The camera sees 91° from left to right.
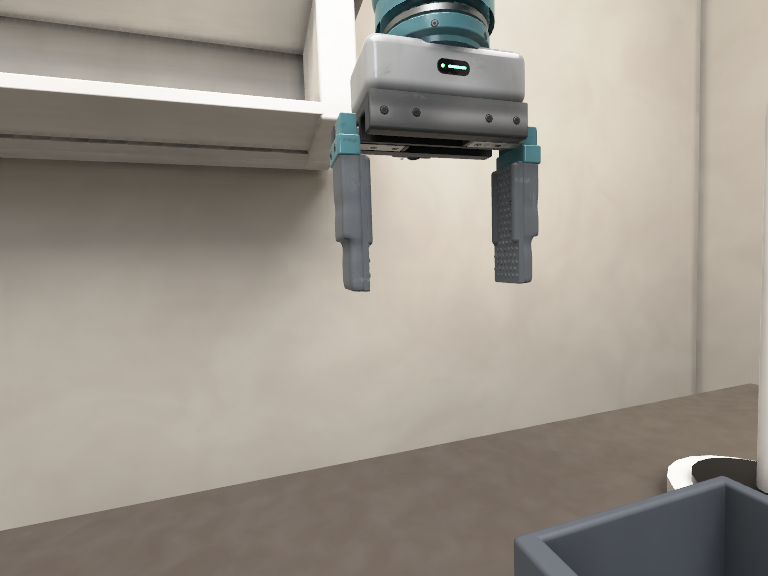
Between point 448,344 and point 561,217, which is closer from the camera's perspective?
point 448,344

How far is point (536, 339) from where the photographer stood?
1474mm

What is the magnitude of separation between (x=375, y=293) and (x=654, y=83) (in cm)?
150.1

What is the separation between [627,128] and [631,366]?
1002 mm

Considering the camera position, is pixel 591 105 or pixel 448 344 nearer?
pixel 448 344

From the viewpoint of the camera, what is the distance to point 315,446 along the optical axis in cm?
122.9

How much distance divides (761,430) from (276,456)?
44.99 inches

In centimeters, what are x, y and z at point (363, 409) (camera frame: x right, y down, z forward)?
(-6.9, 40.9, 127.3)

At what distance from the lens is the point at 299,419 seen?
1209 mm

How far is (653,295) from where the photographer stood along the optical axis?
1651 mm

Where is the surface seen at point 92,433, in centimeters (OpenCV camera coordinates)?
(-80.1, 40.0, 103.9)

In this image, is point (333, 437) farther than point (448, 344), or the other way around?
point (448, 344)

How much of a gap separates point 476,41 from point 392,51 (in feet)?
0.161

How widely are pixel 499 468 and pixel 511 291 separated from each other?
0.943m

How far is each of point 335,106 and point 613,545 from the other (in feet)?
2.570

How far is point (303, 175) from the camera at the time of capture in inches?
46.35

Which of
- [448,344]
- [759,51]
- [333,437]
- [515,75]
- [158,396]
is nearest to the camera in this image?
[515,75]

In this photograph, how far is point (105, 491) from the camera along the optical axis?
3.461 feet

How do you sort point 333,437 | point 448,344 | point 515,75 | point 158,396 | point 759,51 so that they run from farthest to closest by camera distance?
point 759,51, point 448,344, point 333,437, point 158,396, point 515,75

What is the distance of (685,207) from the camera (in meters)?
1.685

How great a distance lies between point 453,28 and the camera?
0.196 meters

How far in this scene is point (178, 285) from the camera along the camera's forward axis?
42.76 inches

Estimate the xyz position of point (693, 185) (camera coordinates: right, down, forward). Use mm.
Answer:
(1386, -459, 1693)
